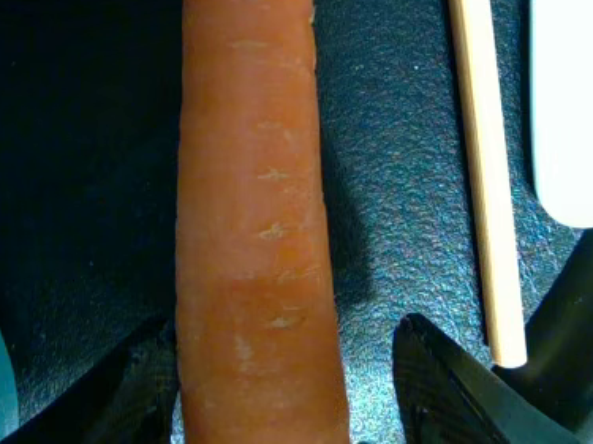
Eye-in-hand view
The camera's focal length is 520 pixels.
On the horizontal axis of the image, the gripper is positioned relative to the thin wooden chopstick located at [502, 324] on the left.
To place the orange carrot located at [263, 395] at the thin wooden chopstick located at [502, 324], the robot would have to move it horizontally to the right in the image.
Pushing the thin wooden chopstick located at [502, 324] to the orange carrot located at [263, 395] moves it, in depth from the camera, closer
